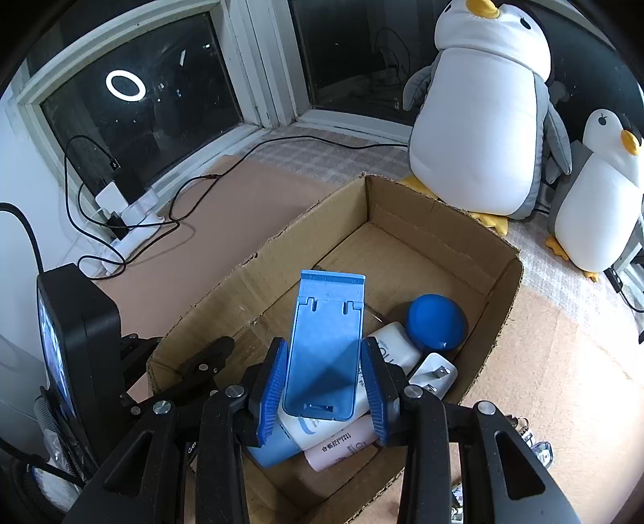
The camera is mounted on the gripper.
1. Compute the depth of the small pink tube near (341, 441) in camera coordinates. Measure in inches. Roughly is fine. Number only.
5
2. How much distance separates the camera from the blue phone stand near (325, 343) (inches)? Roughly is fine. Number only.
5
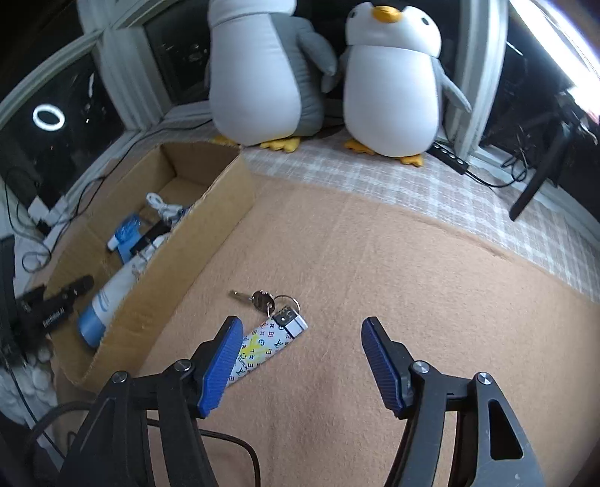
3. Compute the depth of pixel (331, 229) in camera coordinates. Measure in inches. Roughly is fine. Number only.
8
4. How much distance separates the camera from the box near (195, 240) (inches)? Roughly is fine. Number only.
7
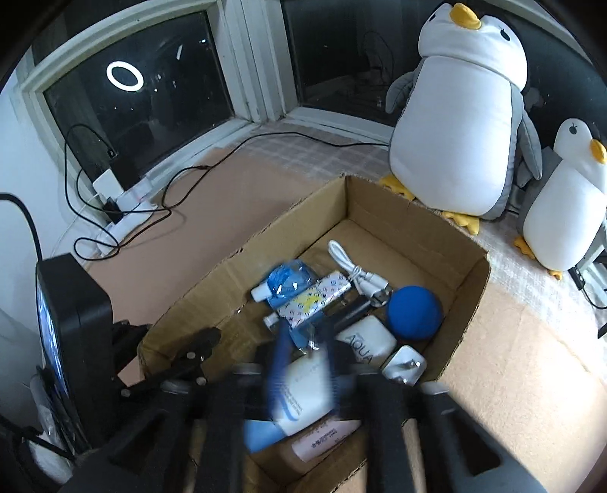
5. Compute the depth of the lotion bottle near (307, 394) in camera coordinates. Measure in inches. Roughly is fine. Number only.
6
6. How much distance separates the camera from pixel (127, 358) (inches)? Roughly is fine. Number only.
5
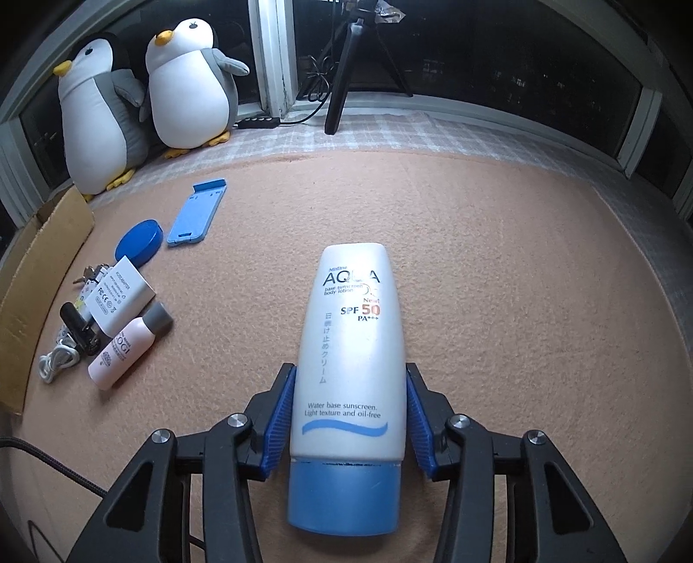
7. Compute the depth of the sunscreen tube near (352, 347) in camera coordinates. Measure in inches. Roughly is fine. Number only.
4
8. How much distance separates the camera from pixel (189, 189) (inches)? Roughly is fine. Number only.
9
